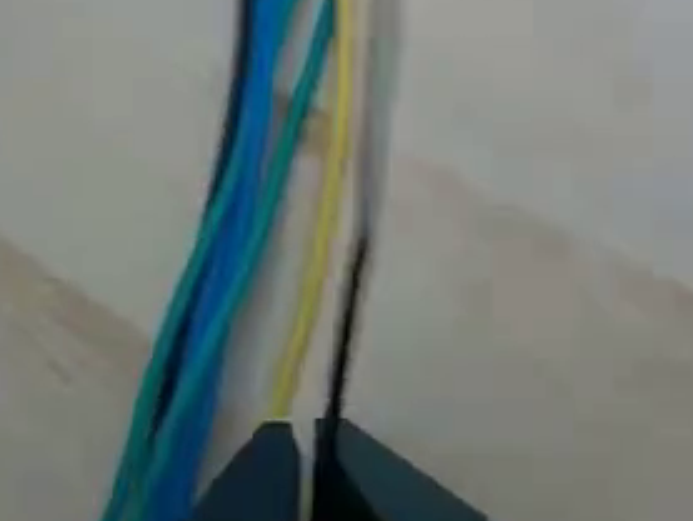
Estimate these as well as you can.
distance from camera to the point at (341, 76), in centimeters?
13.4 cm

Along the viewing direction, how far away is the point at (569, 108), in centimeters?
12.3 cm

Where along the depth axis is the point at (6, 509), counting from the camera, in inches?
4.7 in

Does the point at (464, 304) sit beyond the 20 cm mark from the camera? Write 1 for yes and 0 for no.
0

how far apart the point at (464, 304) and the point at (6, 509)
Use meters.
0.076 m

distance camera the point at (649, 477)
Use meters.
0.103 m

